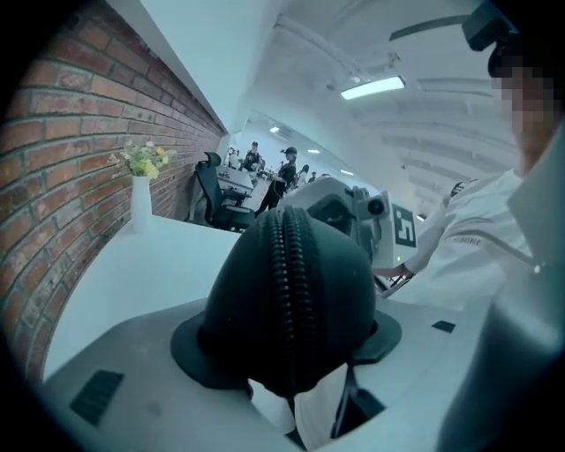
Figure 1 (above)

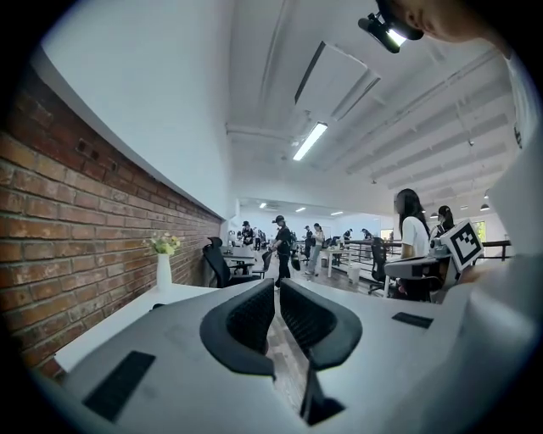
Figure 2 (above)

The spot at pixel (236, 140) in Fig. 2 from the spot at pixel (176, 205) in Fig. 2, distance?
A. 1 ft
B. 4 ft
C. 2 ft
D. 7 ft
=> D
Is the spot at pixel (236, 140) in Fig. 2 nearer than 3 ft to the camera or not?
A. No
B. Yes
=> A
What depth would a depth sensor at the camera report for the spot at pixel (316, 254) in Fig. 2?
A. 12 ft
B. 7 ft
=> A
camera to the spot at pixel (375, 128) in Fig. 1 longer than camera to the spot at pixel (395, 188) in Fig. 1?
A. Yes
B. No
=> B
